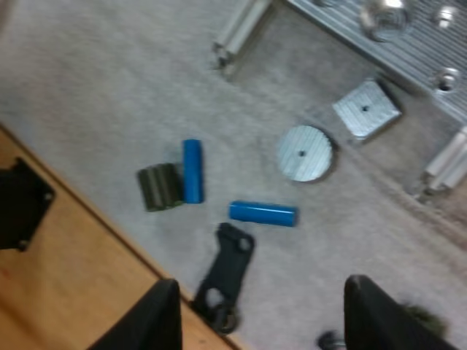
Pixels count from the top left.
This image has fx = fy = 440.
If the metal fixture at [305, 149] were in the middle of the frame, which direction, left or right, would the camera turn to put the black bracket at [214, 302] there instead?
1. left
2. right
-> 1
To tow the black bracket farther from the metal fixture, which way should the robot drag it, left or right?
1. right
2. left
-> 2
